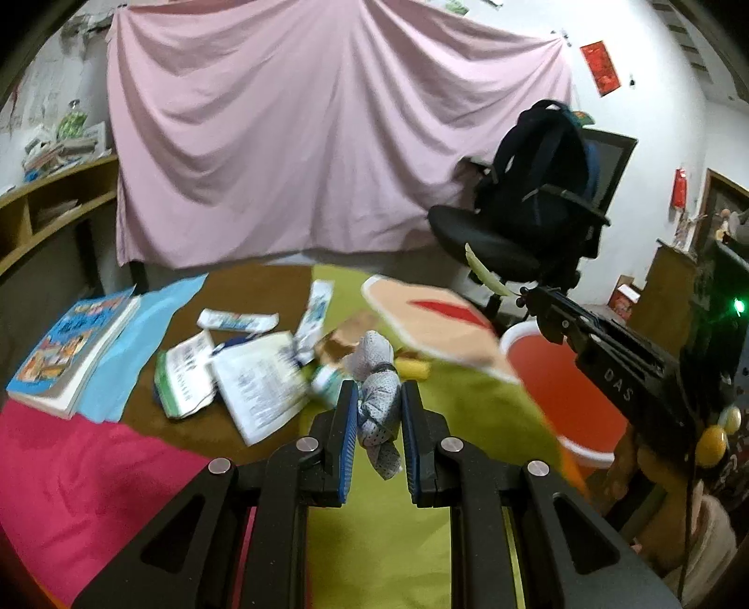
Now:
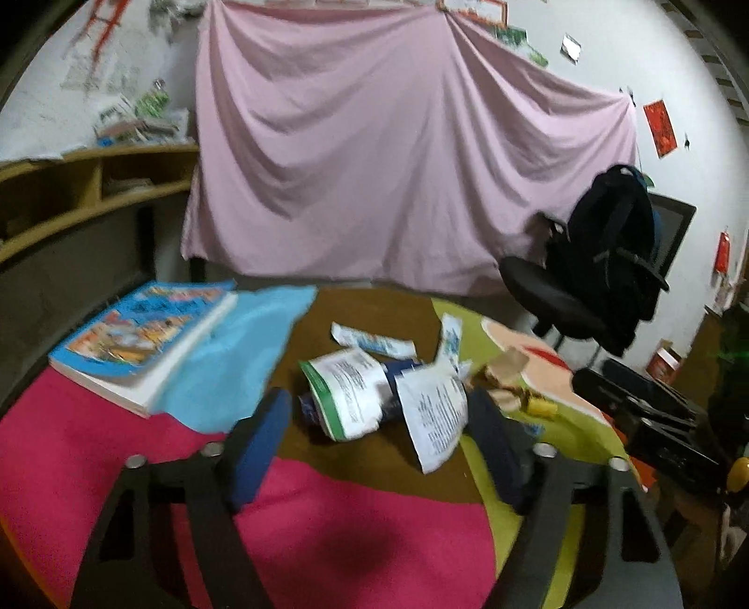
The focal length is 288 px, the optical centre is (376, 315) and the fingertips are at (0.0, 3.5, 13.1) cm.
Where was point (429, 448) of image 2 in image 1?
[253, 420]
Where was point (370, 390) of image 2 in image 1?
[200, 371]
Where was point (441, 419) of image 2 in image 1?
[266, 391]
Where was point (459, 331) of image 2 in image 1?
[329, 297]
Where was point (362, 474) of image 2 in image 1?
[200, 445]
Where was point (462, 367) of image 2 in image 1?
[311, 334]
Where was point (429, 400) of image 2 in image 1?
[252, 374]
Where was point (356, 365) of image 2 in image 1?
[193, 349]
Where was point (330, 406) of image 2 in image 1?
[166, 389]
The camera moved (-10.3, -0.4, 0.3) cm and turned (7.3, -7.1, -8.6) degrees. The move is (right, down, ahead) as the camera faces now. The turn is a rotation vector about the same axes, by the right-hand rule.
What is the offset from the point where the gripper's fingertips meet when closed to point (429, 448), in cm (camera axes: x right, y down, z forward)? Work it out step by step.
Same point in image 1: (253, 420)
Lens distortion: too large to triangulate
Depth ≈ 16.3 cm
Right of the camera ≈ 3.3 cm
Down from the camera ≈ 8.2 cm
Offset = (right, down, depth) − fingertips = (3.3, 8.2, 16.3) − (0.0, 3.5, 13.1) = (3.3, 4.7, 3.2) cm
If I closed now, would that point be between the fingertips? no
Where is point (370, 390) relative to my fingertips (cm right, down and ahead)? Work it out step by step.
Same point in image 1: (200, 371)
Lens distortion: too large to triangulate
Depth ≈ 17.7 cm
Right of the camera = (x − centre x) × depth / focal length = (370 − 376) × 17.7 / 288 = -0.4 cm
Down from the camera = (y − centre y) × depth / focal length = (390 − 315) × 17.7 / 288 = 4.6 cm
Offset = (right, down, depth) − fingertips = (-0.4, 4.6, 17.7) − (0.0, 3.5, 13.1) = (-0.4, 1.1, 4.6) cm
If I closed now, would that point be between the fingertips? no
